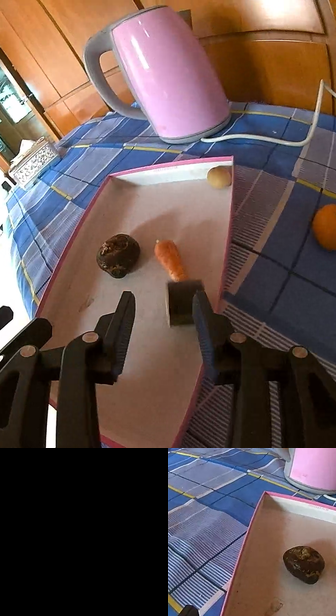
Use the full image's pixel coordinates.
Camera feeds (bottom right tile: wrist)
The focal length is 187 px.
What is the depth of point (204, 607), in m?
0.172
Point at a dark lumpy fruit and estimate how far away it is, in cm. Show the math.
Location: (303, 564)
Edge pixels: (285, 551), (321, 573)
Span in the image = √((321 - 285)² + (573 - 551)²) = 42 px
Actual span ≈ 4.9 cm
Depth = focal length × actual span / span in the image = 187 × 4.9 / 42 = 21.8 cm
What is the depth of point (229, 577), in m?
0.203
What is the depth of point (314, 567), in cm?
20.1
